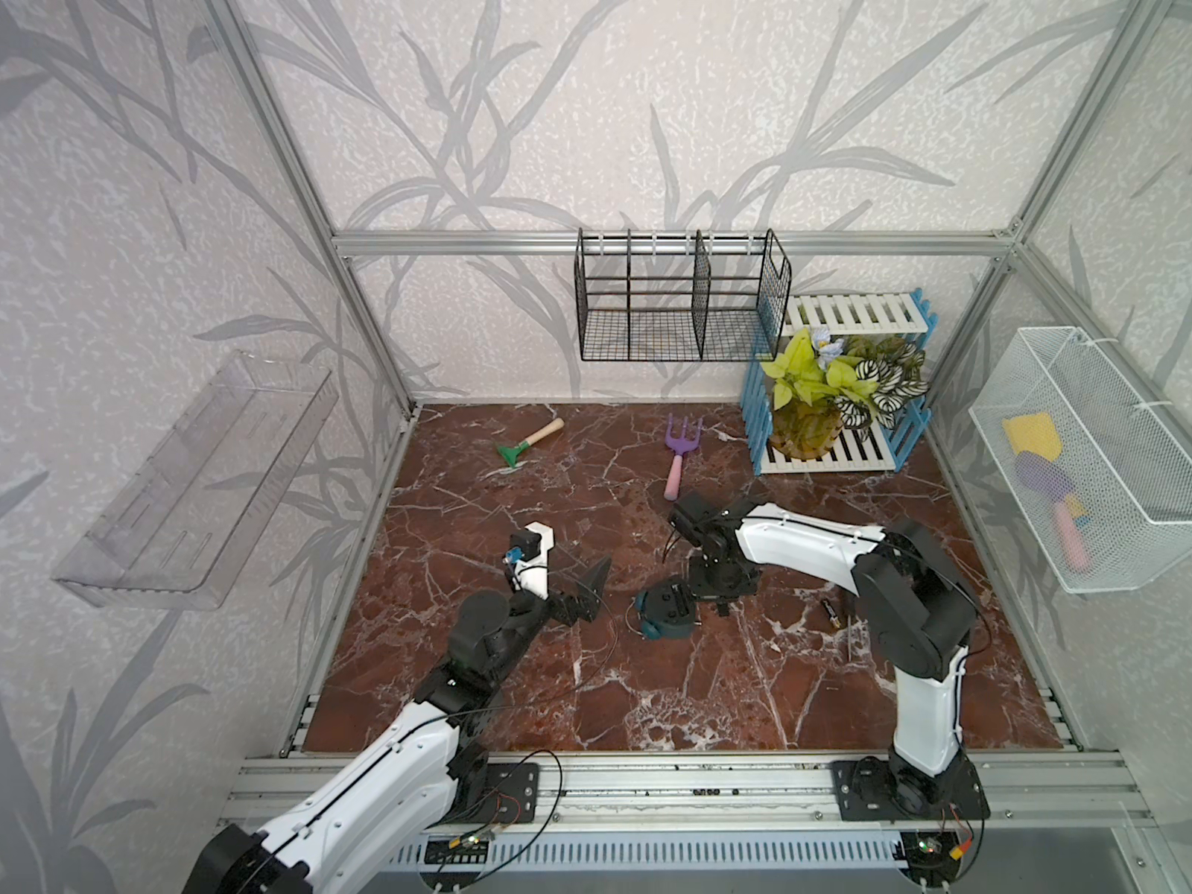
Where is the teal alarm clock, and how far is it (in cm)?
(666, 612), 86.9 cm
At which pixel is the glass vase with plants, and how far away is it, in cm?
(822, 382), 93.9 cm
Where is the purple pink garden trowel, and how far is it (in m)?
(1036, 470), 0.894 m
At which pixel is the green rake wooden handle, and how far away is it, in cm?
(513, 453), 114.3 cm
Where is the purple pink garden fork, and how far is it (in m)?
(679, 445), 1.155 m
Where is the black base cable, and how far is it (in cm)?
(546, 752), 72.1 cm
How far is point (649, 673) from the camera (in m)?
0.860
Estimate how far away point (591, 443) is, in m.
1.158
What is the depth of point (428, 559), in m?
0.988
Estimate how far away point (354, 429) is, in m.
1.080
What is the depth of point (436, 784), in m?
0.612
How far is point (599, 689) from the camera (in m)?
0.842
